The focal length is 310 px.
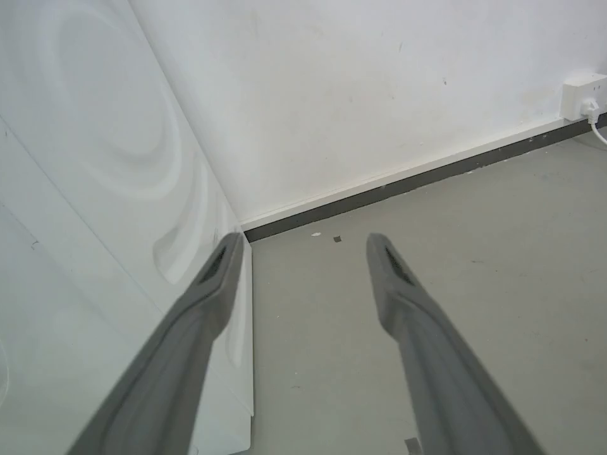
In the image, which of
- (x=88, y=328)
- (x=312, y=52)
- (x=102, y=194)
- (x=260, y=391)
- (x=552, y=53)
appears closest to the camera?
(x=88, y=328)

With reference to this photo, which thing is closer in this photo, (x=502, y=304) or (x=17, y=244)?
(x=17, y=244)

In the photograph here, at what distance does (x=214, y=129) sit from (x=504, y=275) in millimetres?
647

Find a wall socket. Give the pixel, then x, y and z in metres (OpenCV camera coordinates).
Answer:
[584, 95], at (0.674, -0.317, 0.724)

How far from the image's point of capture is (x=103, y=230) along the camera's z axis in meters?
0.27

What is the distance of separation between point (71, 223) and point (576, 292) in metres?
0.69

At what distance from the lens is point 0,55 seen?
21.4 centimetres

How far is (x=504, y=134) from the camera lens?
790 mm

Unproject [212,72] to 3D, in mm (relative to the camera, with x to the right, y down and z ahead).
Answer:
(-184, -312, 615)

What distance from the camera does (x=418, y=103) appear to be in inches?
27.99

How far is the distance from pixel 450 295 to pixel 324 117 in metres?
0.45

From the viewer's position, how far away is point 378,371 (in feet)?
1.63

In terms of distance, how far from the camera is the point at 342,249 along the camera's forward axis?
29.20 inches

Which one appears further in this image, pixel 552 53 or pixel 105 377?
pixel 552 53

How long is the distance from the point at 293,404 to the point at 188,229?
32.2 centimetres

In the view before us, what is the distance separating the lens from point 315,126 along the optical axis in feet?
2.31

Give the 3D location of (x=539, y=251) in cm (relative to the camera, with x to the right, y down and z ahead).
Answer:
(44.4, 4.5, 58.3)

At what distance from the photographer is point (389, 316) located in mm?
88
